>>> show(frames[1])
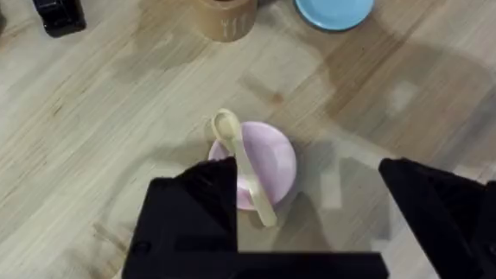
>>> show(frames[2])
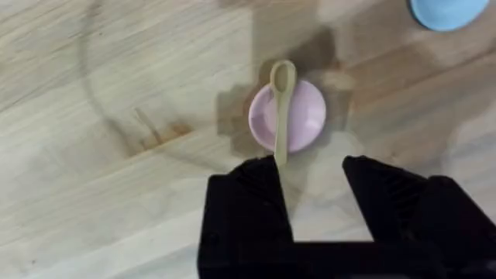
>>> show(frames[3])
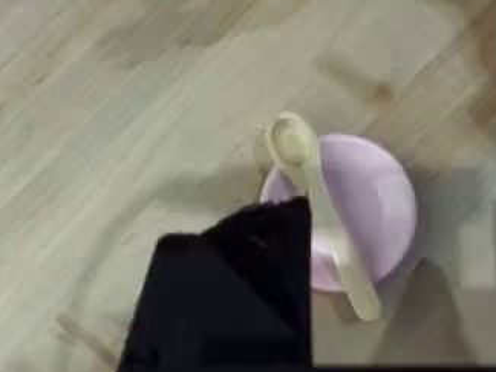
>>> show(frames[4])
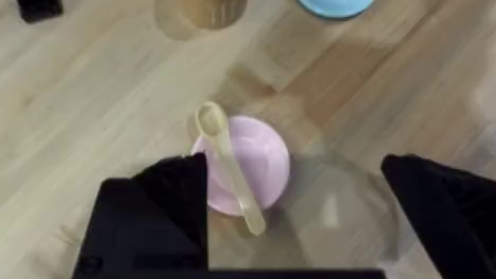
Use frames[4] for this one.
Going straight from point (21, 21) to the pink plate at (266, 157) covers 24.9 cm.
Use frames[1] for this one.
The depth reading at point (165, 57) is 30.4 cm.
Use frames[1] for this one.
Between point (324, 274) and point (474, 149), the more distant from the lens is point (474, 149).
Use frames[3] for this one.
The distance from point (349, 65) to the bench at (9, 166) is 18.7 cm.
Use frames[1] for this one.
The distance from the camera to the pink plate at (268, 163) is 29.0 cm.
